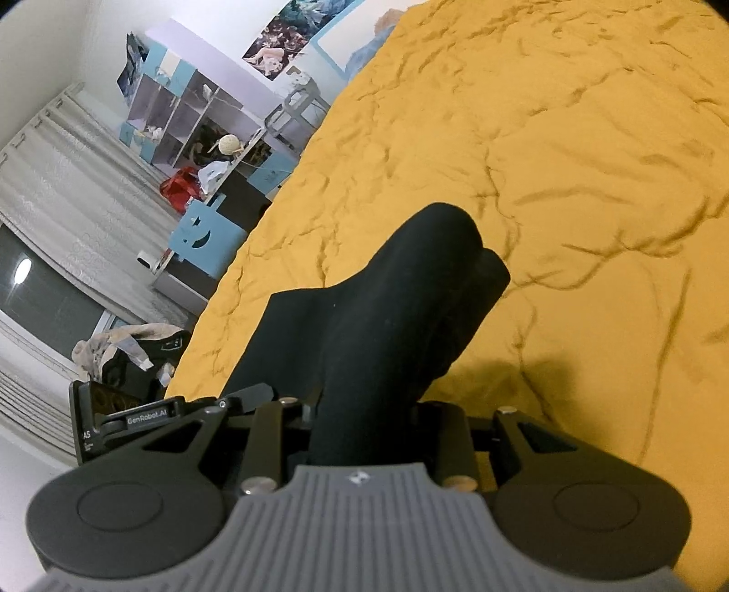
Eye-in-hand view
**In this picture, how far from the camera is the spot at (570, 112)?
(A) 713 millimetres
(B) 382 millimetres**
B

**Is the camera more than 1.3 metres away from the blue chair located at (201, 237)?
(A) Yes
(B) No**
A

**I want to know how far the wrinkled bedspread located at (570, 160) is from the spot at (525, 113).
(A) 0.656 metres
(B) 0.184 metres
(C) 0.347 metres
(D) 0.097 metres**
B

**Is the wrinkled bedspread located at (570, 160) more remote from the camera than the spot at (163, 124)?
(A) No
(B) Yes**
A

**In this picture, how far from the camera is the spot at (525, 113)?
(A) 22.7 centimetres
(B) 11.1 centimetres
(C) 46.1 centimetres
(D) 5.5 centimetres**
C

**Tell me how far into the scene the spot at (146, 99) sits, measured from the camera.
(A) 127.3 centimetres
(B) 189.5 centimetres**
B

